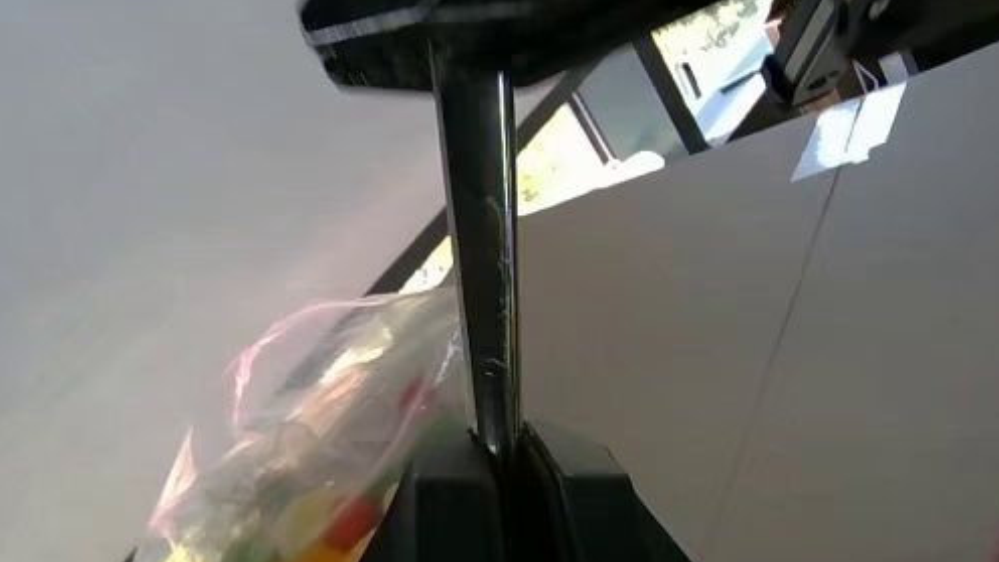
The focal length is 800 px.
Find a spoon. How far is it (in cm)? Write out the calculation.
Pixel: (476, 234)
Edges: (471, 73), (514, 453)
Size in pixels = √((514 - 471)² + (453 - 73)²) = 382 px
Physical size ≈ 4.0 cm
Depth = focal length × physical size / size in pixels = 800 × 4.0 / 382 = 8.4 cm
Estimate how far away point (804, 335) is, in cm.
39.5
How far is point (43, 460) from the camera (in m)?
0.698
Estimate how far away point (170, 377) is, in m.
0.776
